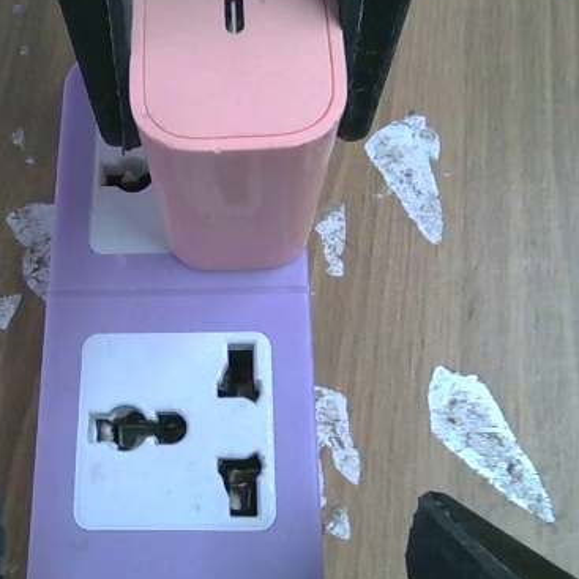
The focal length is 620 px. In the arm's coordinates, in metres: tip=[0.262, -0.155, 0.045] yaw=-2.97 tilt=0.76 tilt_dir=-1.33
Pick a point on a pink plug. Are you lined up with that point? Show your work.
Pink plug: at (234, 103)
Going straight down, the gripper lands at: (207, 535)
Offset right in the image ≈ 0.007 m
Offset up in the image ≈ 0.052 m
Image right, in the arm's axes = (cos(yaw), sin(yaw)) = (cos(-2.97), sin(-2.97)) = (-0.985, -0.171)
Image up, in the arm's axes = (-sin(yaw), cos(yaw)) = (0.171, -0.985)
Move = offset right × image right + offset up × image up = 0.007 × (-0.985, -0.171) + 0.052 × (0.171, -0.985) = (0.002, -0.052) m
New position = tip + move = (0.262, -0.155) + (0.002, -0.052) = (0.264, -0.207) m
Length of the move = √(0.002² + (-0.052)²) = 0.052 m
Lined up (within 0.02 m)? 0.052 ≥ 0.02, so no
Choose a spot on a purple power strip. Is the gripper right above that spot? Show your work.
Purple power strip: at (179, 332)
Going straight down, the gripper lands at: (207, 535)
Offset right in the image ≈ -0.005 m
Offset up in the image ≈ 0.034 m
Image right, in the arm's axes = (cos(yaw), sin(yaw)) = (cos(-2.97), sin(-2.97)) = (-0.985, -0.171)
Image up, in the arm's axes = (-sin(yaw), cos(yaw)) = (0.171, -0.985)
Move = offset right × image right + offset up × image up = -0.005 × (-0.985, -0.171) + 0.034 × (0.171, -0.985) = (0.011, -0.033) m
New position = tip + move = (0.262, -0.155) + (0.011, -0.033) = (0.273, -0.188) m
Length of the move = √(0.011² + (-0.033)²) = 0.035 m
Lined up (within 0.02 m)? 0.035 ≥ 0.02, so no
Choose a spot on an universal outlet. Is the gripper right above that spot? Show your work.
Universal outlet: at (174, 431)
Going straight down, the gripper lands at: (207, 535)
Offset right in the image ≈ -0.006 m
Offset up in the image ≈ 0.017 m
Image right, in the arm's axes = (cos(yaw), sin(yaw)) = (cos(-2.97), sin(-2.97)) = (-0.985, -0.171)
Image up, in the arm's axes = (-sin(yaw), cos(yaw)) = (0.171, -0.985)
Move = offset right × image right + offset up × image up = -0.006 × (-0.985, -0.171) + 0.017 × (0.171, -0.985) = (0.009, -0.016) m
New position = tip + move = (0.262, -0.155) + (0.009, -0.016) = (0.271, -0.171) m
Length of the move = √(0.009² + (-0.016)²) = 0.018 m
Lined up (within 0.02 m)? 0.018 < 0.02, so yes
